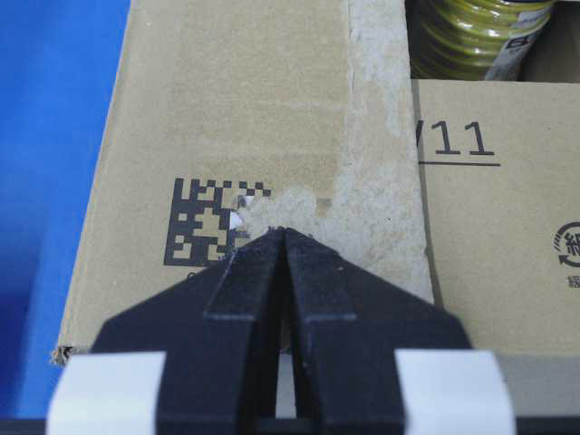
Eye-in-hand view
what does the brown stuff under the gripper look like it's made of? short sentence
It looks like cardboard.
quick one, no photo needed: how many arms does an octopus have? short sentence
An octopus has eight arms.
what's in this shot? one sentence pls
A dark gripper with pale tips is over worn brown cardboard with a torn black square code, with a yellow-green ribbed item at the top right and a blue surface on the left.
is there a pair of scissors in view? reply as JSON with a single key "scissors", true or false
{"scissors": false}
the depth at the point at pixel (204, 223)? Use millimetres. A rough figure will do.
Approx. 150mm
